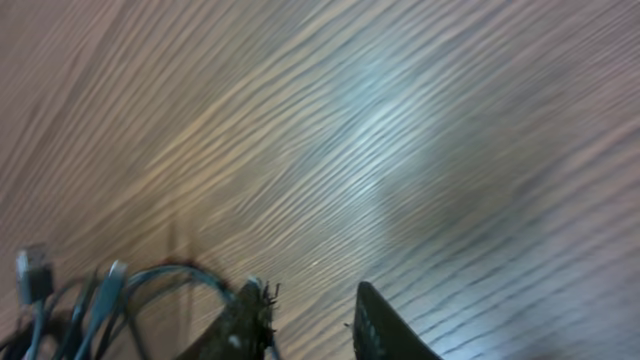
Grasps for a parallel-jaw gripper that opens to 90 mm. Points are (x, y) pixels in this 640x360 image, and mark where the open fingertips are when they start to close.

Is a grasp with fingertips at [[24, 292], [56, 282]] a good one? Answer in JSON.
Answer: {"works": true}

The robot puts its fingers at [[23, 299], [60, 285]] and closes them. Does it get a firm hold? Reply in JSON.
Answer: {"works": true}

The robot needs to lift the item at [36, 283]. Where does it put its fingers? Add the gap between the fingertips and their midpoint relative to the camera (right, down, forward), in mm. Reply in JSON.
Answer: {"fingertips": [[27, 312], [48, 254]], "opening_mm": 76, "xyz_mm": [-279, 106, 322]}

